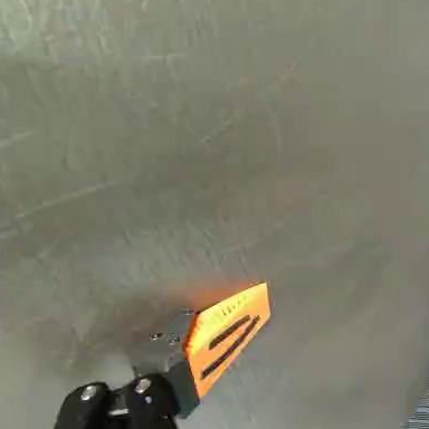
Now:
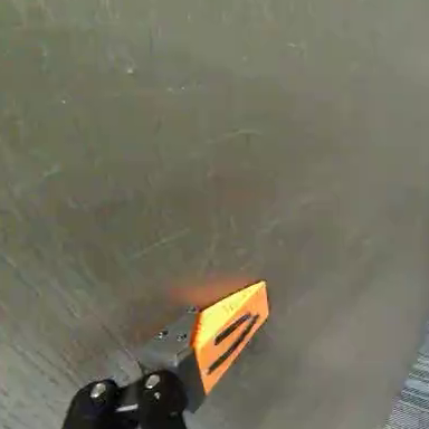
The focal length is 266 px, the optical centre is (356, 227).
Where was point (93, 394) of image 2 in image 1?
on the gripper
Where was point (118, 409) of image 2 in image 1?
on the gripper
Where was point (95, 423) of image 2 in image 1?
on the gripper
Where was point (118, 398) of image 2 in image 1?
on the gripper
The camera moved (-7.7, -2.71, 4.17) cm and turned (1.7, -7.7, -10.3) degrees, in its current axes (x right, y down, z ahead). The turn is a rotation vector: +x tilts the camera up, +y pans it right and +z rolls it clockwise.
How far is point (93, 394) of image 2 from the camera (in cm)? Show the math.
Match in image 1: it moves with the camera, so can't triangulate
Depth ≈ 9.6 cm
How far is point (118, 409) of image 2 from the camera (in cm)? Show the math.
Match in image 1: it moves with the camera, so can't triangulate
Depth ≈ 9.8 cm
